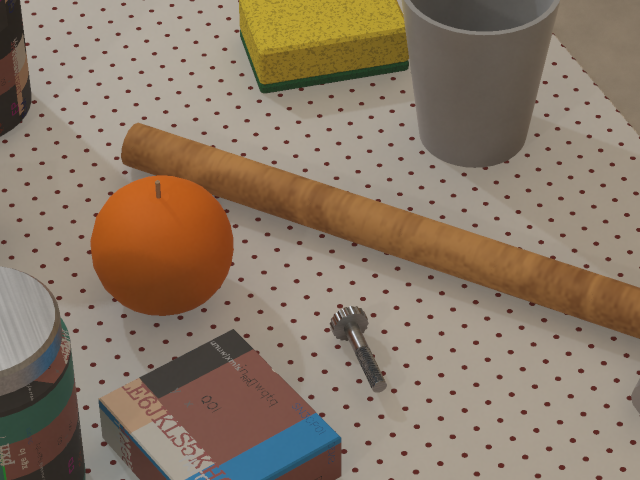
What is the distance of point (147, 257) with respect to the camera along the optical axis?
1105 mm

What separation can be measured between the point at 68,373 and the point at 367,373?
0.172 metres

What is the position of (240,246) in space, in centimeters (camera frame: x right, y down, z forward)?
(-4.2, 0.3, 118.8)

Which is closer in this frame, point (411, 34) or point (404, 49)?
point (411, 34)

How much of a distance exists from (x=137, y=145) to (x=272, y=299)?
125mm

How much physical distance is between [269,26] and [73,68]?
0.119 meters

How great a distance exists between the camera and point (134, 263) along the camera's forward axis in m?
1.107

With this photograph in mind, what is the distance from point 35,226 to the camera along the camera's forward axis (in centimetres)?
120.1

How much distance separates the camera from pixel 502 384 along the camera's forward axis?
1114mm

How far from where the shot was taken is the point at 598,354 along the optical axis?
112.9 centimetres

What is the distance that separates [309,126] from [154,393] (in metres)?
0.246

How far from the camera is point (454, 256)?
45.39 inches

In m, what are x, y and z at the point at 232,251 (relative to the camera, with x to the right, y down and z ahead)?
(-0.045, 0.006, 1.138)

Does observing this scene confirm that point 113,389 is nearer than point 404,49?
Yes

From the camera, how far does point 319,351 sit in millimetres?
1132

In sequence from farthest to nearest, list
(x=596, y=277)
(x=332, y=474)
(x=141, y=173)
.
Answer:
(x=141, y=173) → (x=596, y=277) → (x=332, y=474)

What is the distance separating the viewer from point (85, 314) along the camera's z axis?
1152mm

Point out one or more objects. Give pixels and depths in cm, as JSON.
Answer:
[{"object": "bolt", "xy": [353, 331], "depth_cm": 112.3}, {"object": "sponge", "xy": [321, 41], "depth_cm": 126.6}]
